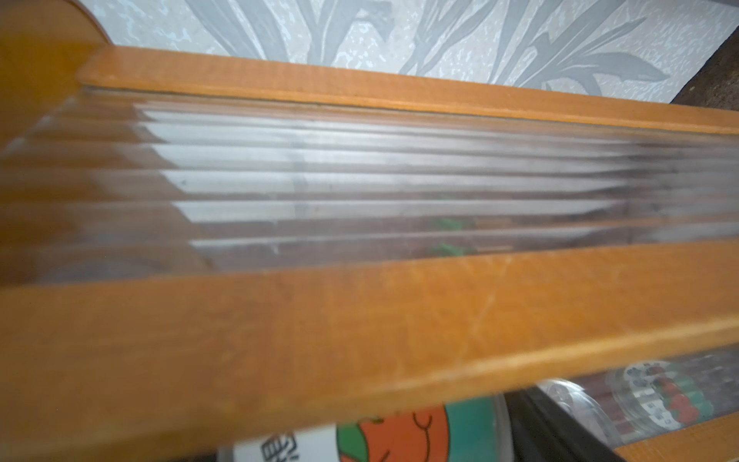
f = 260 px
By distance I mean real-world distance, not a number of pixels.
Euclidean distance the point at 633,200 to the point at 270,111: 120 mm.
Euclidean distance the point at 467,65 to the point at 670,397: 403 mm.
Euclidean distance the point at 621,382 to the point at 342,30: 423 mm.
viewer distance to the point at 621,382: 188 mm.
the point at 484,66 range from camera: 394 mm.
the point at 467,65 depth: 387 mm.
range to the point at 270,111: 83 mm.
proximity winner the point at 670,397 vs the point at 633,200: The point at 633,200.
